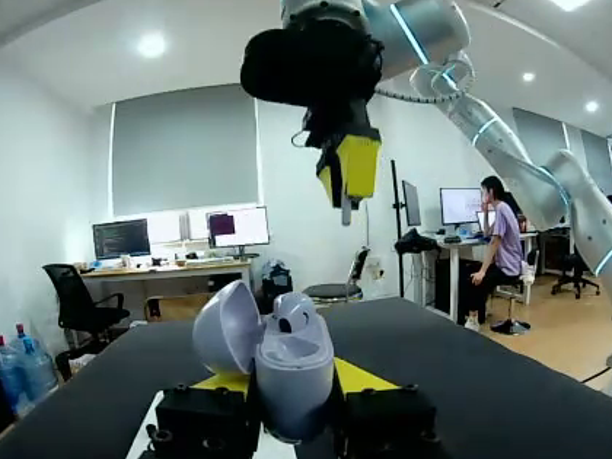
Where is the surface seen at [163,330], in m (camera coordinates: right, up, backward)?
(-0.317, -0.223, -0.608)

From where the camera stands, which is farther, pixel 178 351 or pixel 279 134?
pixel 279 134

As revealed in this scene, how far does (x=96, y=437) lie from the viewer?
21.1cm

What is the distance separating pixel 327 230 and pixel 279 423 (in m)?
2.859

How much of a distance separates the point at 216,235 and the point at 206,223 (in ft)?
1.112

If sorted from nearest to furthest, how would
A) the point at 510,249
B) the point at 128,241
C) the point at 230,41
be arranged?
the point at 510,249 → the point at 230,41 → the point at 128,241

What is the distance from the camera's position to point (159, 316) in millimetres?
1209

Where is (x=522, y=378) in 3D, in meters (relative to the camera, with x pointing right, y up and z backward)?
(0.269, -0.177, -0.275)

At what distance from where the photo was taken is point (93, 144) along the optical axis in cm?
263.4

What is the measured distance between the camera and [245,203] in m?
2.840

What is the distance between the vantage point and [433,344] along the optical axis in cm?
43.3

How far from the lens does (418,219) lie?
250.4 centimetres

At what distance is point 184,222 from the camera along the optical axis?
2.763 m

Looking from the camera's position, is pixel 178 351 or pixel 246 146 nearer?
pixel 178 351

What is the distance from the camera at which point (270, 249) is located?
2.862 metres

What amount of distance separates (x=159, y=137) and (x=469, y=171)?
3354mm

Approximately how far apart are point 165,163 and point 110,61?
3.847 feet

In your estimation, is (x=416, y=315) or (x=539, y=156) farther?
(x=539, y=156)

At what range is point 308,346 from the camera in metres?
0.093

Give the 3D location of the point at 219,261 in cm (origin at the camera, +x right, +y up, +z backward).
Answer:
(-66.4, -24.3, -228.2)

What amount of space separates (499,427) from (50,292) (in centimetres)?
281.9

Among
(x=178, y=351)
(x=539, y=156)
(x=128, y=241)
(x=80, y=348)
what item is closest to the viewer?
(x=178, y=351)

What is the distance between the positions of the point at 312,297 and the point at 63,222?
2.319 m
